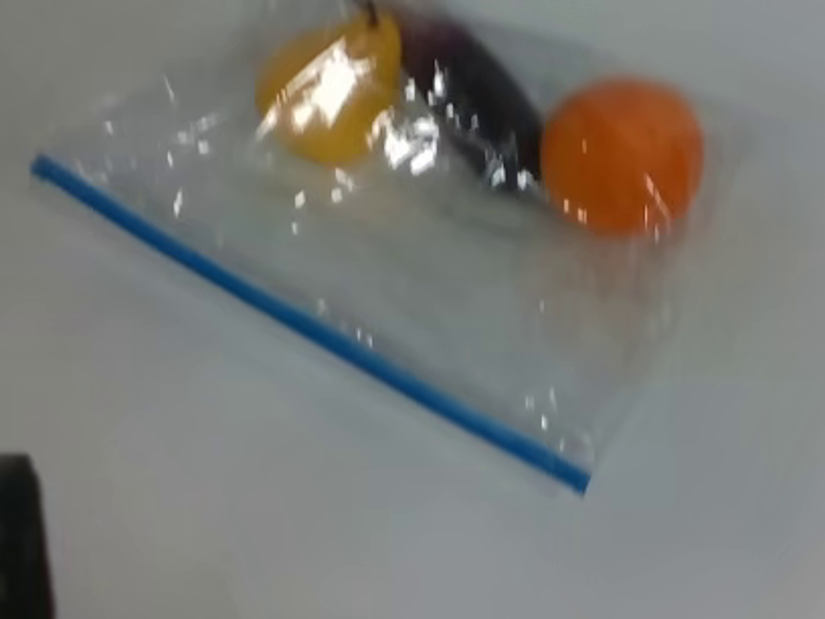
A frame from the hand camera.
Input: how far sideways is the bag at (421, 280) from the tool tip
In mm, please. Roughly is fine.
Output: left: 29
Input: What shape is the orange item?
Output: Round
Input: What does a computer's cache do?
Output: It keeps frequently used data close at hand so it can be accessed faster.
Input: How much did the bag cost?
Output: I can't tell the bag's price from a photo.
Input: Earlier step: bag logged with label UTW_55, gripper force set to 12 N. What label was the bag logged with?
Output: UTW_55
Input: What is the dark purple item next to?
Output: It is between the yellow item and the orange one, inside the clear bag.
